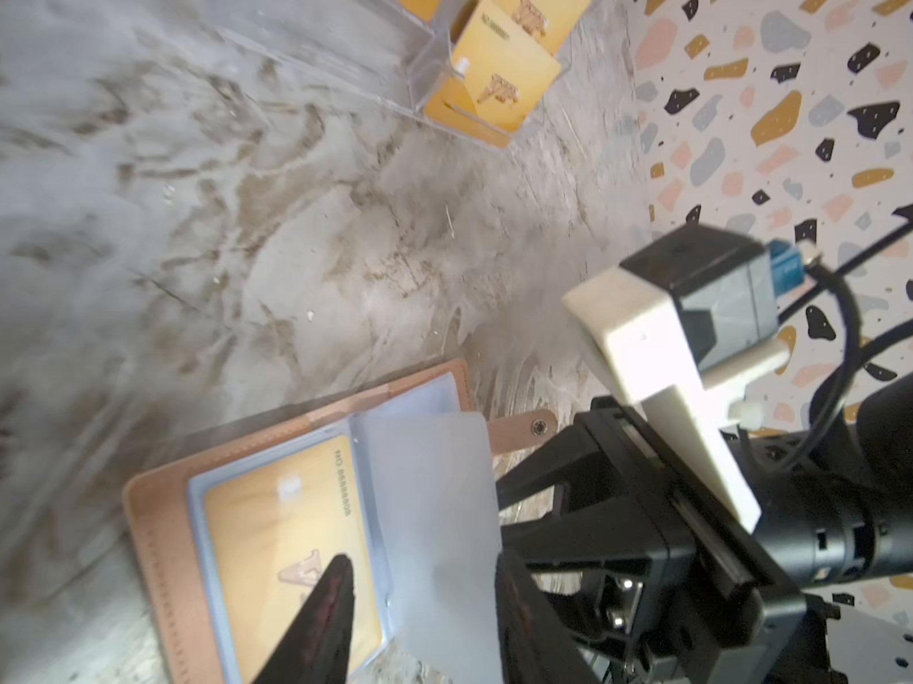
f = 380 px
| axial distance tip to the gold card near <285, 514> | 3.6 cm. |
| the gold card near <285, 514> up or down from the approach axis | Down. |
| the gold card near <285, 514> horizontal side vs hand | Left. |
